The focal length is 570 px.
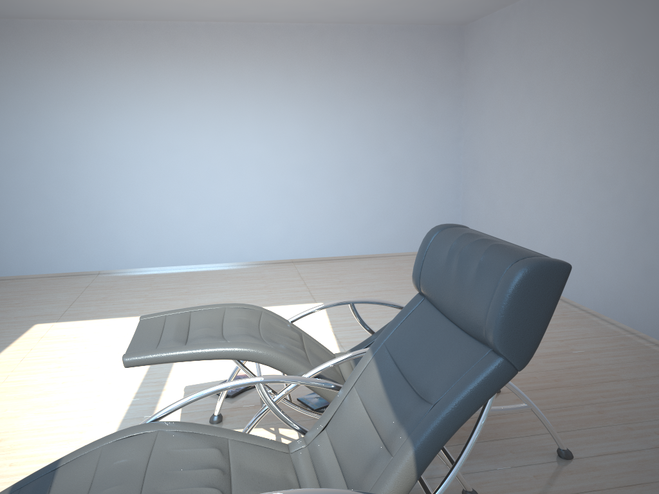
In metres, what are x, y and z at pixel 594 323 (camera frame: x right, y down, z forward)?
(2.23, 0.65, 4.80)

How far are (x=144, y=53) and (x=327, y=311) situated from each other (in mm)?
3791

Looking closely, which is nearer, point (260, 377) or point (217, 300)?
point (260, 377)

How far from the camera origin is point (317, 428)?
2.23 m

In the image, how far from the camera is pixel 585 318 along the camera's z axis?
4.95 meters

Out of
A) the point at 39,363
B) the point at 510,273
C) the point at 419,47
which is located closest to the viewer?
the point at 510,273

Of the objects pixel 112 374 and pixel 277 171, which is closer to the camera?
pixel 112 374

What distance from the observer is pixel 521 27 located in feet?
19.5

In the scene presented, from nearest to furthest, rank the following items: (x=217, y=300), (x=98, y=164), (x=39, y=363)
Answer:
(x=39, y=363) → (x=217, y=300) → (x=98, y=164)

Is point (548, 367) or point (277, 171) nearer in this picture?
point (548, 367)

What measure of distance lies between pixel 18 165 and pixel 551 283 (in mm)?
6624

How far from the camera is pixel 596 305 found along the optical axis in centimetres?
498

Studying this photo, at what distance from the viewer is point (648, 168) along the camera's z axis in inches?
169

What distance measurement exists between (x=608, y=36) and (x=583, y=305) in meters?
2.30

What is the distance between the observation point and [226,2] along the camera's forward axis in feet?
18.9

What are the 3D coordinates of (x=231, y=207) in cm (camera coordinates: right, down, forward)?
(-122, -49, 712)

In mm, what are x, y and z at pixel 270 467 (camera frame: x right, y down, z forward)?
(-215, 809, 2088)

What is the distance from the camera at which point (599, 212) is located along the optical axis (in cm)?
487

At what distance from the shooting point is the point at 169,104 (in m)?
6.76

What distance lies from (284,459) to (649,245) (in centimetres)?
347

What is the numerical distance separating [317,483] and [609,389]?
2368mm

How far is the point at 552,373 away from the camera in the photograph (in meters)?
3.83

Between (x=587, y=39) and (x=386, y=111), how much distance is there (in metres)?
2.79
